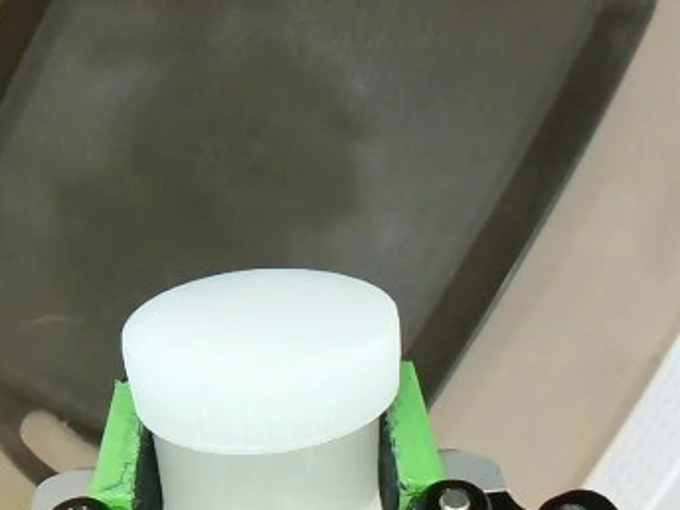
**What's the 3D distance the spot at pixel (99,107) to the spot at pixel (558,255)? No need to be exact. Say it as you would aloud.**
two hundred fifty-eight millimetres

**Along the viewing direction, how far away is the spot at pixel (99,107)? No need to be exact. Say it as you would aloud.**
three hundred thirty-two millimetres

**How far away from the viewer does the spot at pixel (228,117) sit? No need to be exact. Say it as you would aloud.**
three hundred forty-three millimetres

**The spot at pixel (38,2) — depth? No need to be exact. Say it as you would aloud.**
three hundred eight millimetres

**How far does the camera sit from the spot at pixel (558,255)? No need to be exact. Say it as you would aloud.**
three hundred ninety-three millimetres

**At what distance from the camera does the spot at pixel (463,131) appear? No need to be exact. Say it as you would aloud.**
three hundred sixty-four millimetres

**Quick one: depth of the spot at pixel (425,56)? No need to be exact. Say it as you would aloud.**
three hundred fifty-one millimetres

